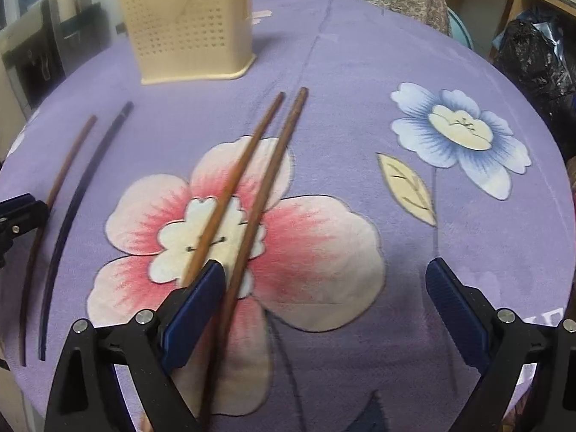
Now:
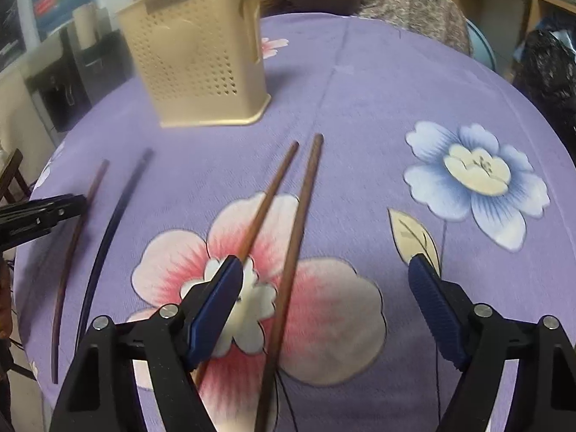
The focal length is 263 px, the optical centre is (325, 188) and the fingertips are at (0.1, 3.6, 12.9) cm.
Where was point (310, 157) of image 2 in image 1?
[297, 106]
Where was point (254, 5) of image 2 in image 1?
out of view
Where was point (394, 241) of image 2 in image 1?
[385, 182]
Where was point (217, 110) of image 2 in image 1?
[202, 64]
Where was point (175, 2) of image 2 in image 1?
out of view
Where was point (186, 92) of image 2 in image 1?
[172, 45]
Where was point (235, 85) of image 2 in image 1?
[224, 38]
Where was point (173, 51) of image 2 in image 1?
[165, 3]
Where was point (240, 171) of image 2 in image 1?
[225, 119]
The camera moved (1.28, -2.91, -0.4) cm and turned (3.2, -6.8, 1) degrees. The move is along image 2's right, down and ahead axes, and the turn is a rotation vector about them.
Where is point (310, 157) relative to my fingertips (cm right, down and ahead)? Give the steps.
In image 1: (297, 106)
Lens distortion: too large to triangulate
Depth ≈ 21.2 cm
Right of the camera = (x - centre x) · depth / focal length = (310 - 325) · 21.2 / 263 = -1.2 cm
Down from the camera = (y - centre y) · depth / focal length = (157 - 188) · 21.2 / 263 = -2.5 cm
Offset = (right, down, depth) - fingertips = (-1.2, -2.5, 21.2) - (0.1, 3.6, 12.9) = (-1.3, -6.1, 8.3) cm
Would closing now pinch that exact spot? no
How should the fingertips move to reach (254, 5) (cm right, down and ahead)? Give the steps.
In image 1: out of view, so can't triangulate
Depth ≈ 19.5 cm
Right of the camera ≈ -6.7 cm
Down from the camera ≈ -17.0 cm
Offset = (right, down, depth) - fingertips = (-6.7, -17.0, 19.5) - (0.1, 3.6, 12.9) = (-6.8, -20.6, 6.6) cm
Would closing now pinch that exact spot? no
